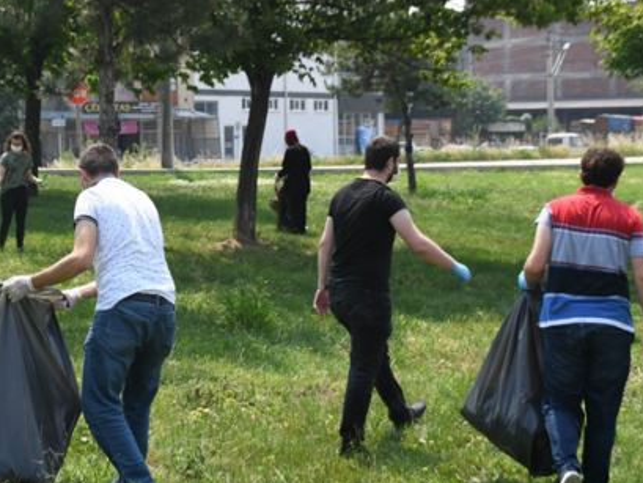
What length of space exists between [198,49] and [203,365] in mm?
7727

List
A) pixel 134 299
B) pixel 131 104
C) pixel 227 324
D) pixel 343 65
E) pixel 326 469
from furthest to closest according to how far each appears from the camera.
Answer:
pixel 131 104 → pixel 343 65 → pixel 227 324 → pixel 326 469 → pixel 134 299

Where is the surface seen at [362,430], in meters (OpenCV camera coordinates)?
(0.24, 1.11, 7.65)

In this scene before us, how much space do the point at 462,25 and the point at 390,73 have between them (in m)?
13.0

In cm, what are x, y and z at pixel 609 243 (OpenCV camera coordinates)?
(143, 1, 661)

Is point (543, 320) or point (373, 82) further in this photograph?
point (373, 82)

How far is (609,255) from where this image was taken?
6.61m

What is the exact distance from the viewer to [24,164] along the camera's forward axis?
1630cm

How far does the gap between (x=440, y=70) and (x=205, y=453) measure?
16.9 meters

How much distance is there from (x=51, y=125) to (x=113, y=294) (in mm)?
72003

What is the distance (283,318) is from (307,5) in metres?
7.65

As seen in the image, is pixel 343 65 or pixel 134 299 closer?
pixel 134 299

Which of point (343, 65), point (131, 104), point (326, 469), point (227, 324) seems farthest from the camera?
point (131, 104)

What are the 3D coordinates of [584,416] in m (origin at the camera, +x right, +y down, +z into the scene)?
(1.36, 0.91, 6.89)

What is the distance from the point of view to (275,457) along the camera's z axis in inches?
296

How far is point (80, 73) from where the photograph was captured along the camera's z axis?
67.9 ft

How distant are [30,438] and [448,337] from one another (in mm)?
6979

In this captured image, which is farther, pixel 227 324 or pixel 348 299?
pixel 227 324

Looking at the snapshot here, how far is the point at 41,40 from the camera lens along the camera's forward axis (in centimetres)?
2602

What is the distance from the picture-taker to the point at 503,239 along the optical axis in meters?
22.9

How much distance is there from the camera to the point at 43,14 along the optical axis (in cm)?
1609

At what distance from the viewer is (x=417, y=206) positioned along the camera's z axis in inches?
1152

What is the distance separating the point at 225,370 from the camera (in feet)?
33.4
